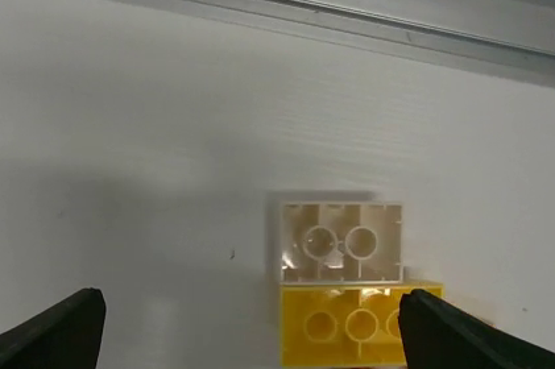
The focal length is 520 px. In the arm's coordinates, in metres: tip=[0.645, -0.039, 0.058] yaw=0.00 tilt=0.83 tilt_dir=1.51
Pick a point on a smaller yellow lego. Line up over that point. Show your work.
Smaller yellow lego: pixel (334, 327)
Where the gripper would land: (240, 272)
Gap right in the picture ≈ 0.034 m
Gap up in the picture ≈ -0.019 m
Picture right, in the arm's axes = (cos(yaw), sin(yaw)) = (cos(0.00), sin(0.00)) = (1.000, 0.000)
Picture up, in the arm's axes = (-sin(yaw), cos(yaw)) = (0.000, 1.000)
Move = gap right × picture right + gap up × picture up = 0.034 × (1.000, 0.000) + (-0.019) × (0.000, 1.000) = (0.034, -0.019) m
Target = tip + move = (0.645, -0.039) + (0.034, -0.019) = (0.679, -0.058) m
Length of the move = √(0.034² + (-0.019)²) = 0.039 m
Lined up before the move (within 0.02 m)? 0.039 ≥ 0.02, so no
